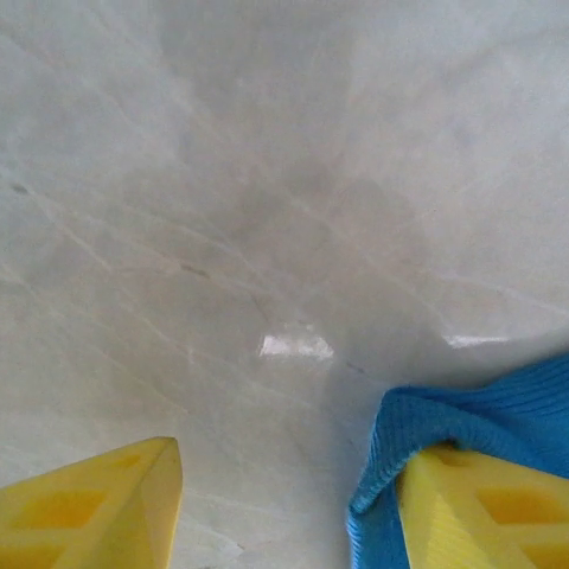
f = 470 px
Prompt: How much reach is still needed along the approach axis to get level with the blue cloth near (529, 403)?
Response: 1.2 cm

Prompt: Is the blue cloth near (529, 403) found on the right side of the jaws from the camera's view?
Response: yes

